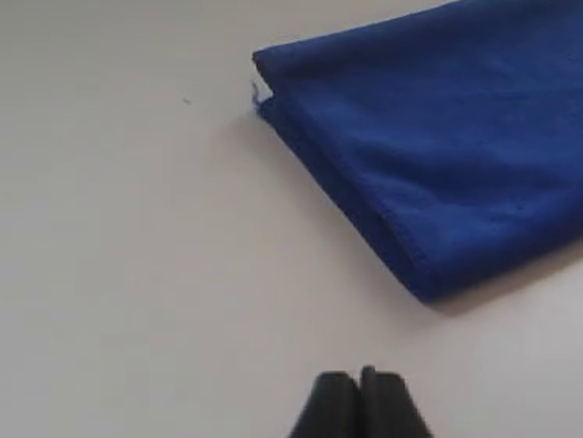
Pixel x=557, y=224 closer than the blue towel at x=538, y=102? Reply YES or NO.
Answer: YES.
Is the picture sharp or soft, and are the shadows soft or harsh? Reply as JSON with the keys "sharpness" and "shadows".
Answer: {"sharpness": "soft", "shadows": "soft"}
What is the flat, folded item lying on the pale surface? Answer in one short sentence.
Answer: It is a folded piece of blue cloth.
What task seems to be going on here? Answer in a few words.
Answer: Folding or handling a cloth
